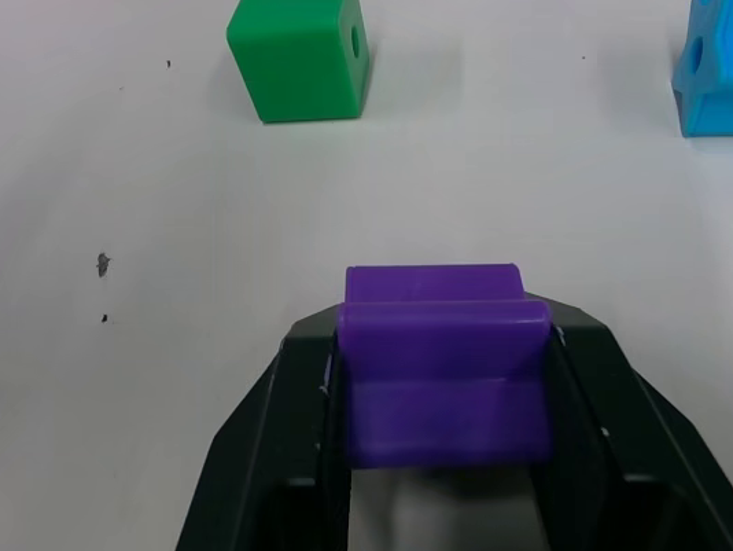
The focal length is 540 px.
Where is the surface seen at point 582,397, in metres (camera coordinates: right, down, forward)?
(0.026, 0.015, 0.064)

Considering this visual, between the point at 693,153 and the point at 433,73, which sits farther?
the point at 433,73

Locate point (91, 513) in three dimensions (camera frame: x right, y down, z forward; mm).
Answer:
(-51, 44, 99)

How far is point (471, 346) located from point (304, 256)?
6.0 centimetres

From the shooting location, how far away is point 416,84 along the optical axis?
0.520 ft

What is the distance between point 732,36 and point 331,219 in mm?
97

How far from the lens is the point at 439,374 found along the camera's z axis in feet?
0.258

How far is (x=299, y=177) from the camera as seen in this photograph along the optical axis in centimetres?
14.4

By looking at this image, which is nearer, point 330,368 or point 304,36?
point 330,368

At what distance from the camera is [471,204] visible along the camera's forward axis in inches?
4.97

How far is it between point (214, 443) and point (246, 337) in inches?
2.04

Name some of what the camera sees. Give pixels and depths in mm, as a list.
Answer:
- purple block [444,378]: 79 mm

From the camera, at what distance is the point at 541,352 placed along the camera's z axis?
7.6cm

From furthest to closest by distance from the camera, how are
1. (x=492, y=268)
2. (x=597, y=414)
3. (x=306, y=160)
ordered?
1. (x=306, y=160)
2. (x=492, y=268)
3. (x=597, y=414)

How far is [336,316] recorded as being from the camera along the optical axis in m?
0.078

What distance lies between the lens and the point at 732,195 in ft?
0.376

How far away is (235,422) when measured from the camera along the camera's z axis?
66 millimetres

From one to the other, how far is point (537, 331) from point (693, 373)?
0.041m
